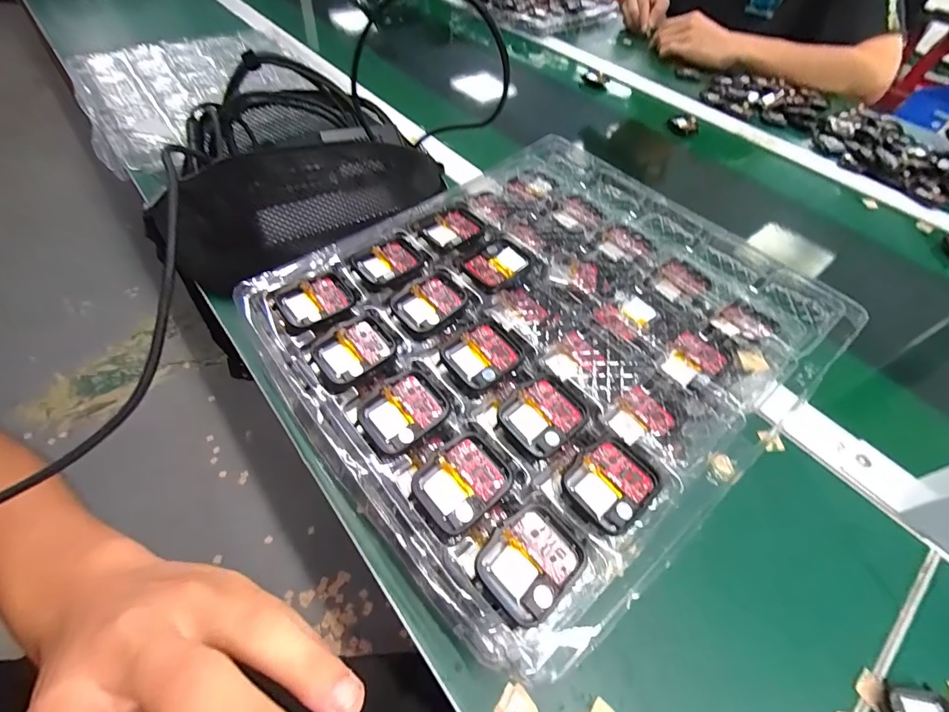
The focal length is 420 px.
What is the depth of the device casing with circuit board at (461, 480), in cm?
20.6
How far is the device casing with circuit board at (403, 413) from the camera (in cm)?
22.7
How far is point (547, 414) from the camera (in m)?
0.225
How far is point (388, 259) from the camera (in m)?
0.288
